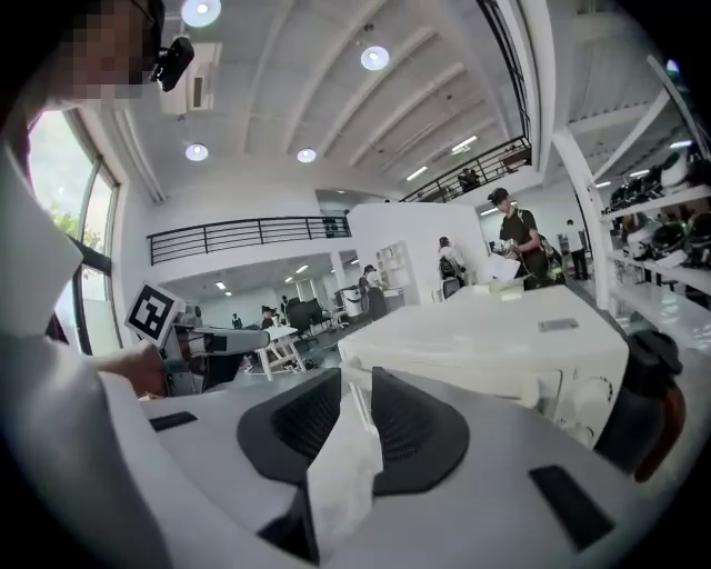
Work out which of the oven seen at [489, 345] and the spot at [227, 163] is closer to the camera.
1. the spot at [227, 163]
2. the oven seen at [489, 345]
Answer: 2
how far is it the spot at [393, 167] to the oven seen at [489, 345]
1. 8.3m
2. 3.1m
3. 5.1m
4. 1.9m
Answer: 1
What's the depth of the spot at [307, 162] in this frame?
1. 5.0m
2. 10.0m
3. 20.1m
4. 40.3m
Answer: 1
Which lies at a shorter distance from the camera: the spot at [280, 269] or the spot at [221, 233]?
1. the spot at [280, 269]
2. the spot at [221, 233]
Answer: 2
